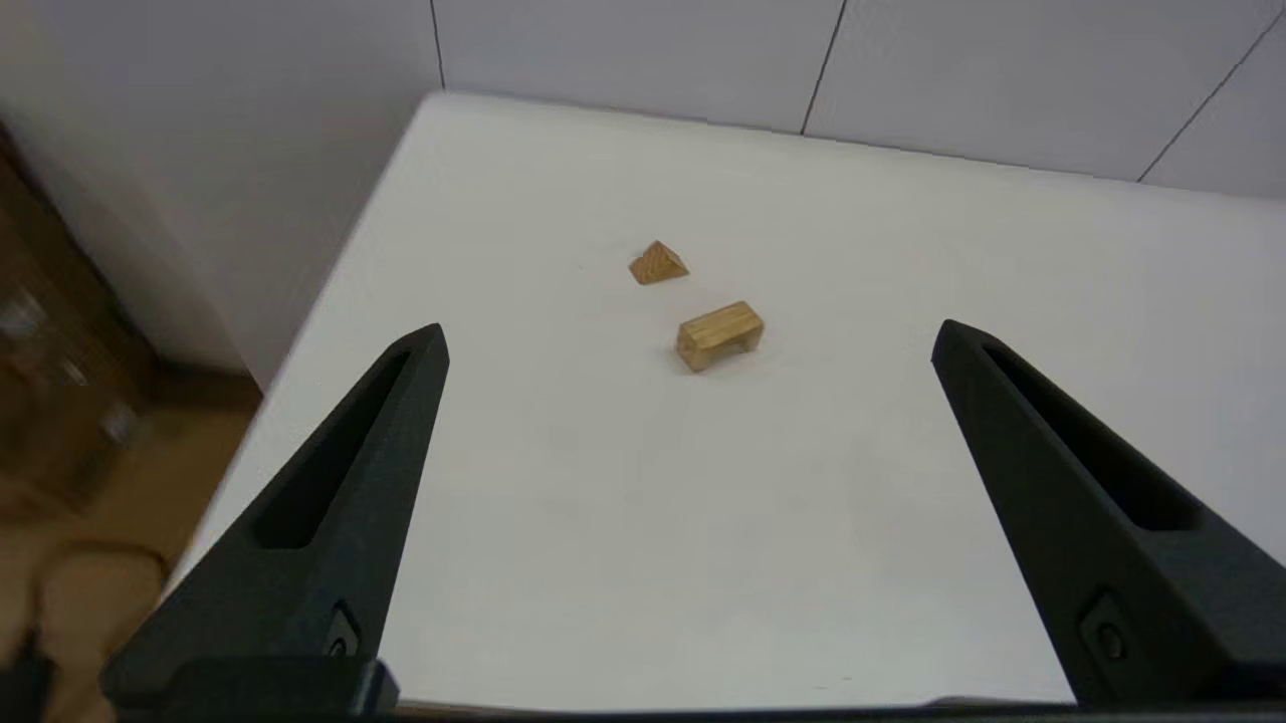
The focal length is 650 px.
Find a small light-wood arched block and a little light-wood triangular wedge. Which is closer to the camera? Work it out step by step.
Small light-wood arched block: pixel (720, 334), depth ≈ 48.2 cm
Little light-wood triangular wedge: pixel (659, 263), depth ≈ 54.3 cm
Comparison: 48.2 < 54.3
Closer: small light-wood arched block
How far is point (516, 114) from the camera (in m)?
0.68
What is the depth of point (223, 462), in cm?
118.8
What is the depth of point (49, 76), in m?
0.74
